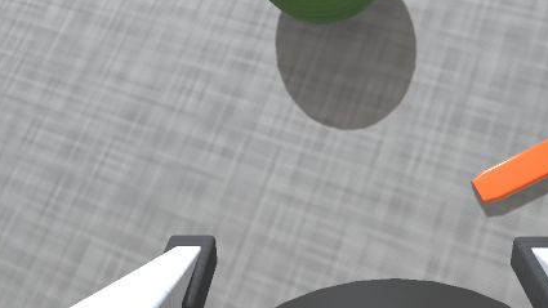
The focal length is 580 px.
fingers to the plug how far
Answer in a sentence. Distance from the claw tips to the plug is estimated at 11.7 cm.
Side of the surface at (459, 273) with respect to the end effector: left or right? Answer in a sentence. Horizontally, the surface at (459, 273) is offset from the gripper to the right.
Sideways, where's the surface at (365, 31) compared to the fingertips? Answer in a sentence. The off-center distance of the surface at (365, 31) from the gripper centerline is 1.0 cm right.
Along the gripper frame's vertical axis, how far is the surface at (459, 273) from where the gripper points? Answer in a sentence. Viewed through the wrist-mounted camera, the surface at (459, 273) is displaced vertically from the gripper's boresight by 5.8 cm down.
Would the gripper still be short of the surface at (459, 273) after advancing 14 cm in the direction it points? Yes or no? No
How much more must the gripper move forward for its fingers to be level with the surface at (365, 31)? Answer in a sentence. The surface at (365, 31) lies ahead of the gripper tips, along the gripper axis, by 15.1 cm.
